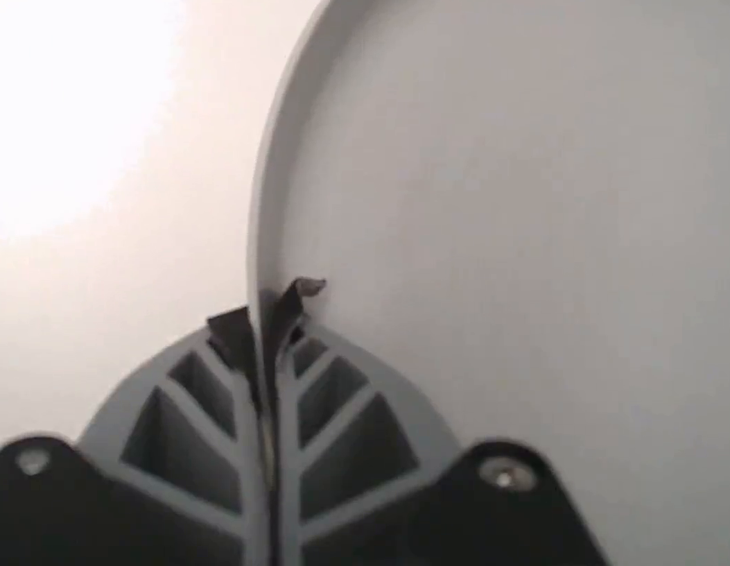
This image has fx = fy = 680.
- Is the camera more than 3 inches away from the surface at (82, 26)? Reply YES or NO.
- YES
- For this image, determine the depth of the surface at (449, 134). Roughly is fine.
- 6 inches
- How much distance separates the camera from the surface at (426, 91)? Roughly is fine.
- 6 inches
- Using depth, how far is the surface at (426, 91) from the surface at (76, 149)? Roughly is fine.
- 3 inches
